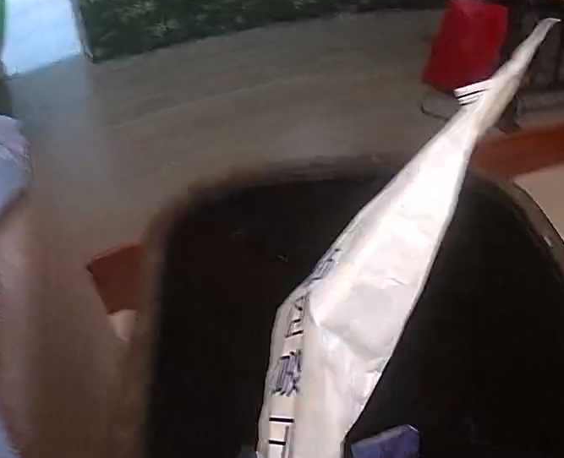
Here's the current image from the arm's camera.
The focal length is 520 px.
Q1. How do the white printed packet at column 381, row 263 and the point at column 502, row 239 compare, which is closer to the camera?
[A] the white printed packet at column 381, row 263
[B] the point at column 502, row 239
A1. [A] the white printed packet at column 381, row 263

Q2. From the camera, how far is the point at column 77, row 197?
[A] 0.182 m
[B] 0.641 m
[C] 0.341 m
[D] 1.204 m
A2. [D] 1.204 m

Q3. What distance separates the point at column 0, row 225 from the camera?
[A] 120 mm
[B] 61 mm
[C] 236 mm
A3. [C] 236 mm

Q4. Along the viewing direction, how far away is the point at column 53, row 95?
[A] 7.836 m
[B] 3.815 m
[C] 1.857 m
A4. [C] 1.857 m

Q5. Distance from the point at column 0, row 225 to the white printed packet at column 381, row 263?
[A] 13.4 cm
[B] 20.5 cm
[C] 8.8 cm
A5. [B] 20.5 cm

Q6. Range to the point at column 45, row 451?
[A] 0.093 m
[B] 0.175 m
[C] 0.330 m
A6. [B] 0.175 m

